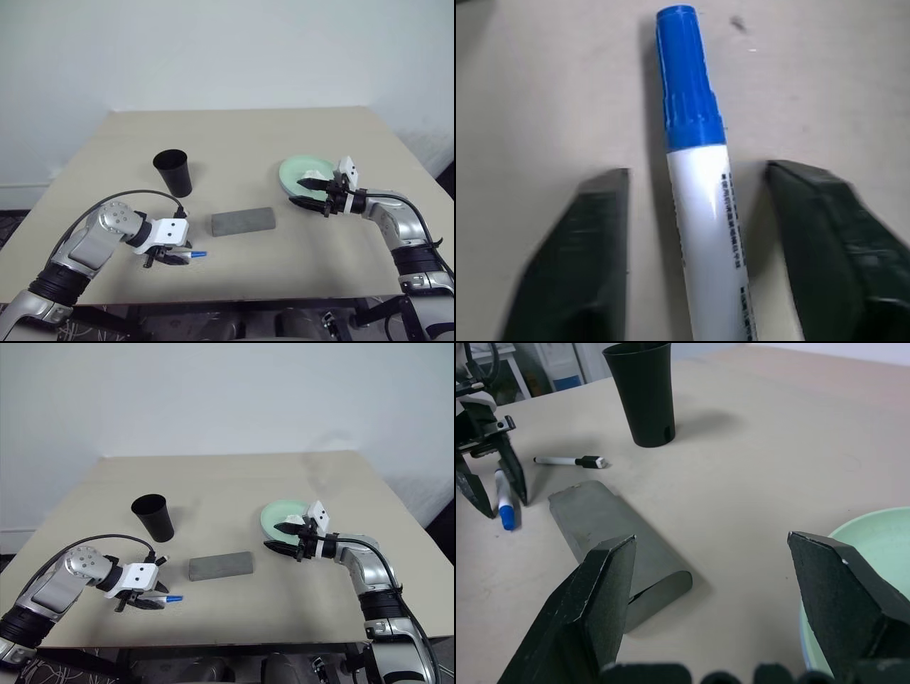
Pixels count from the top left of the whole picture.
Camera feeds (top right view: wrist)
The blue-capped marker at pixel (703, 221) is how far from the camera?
Approximately 3.9 in.
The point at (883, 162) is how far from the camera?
Approximately 4.3 in.
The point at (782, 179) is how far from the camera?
Approximately 4.1 in.
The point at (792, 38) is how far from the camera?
Approximately 4.4 in.
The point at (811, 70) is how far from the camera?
Approximately 4.3 in.
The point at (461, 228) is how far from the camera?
Approximately 4.3 in.
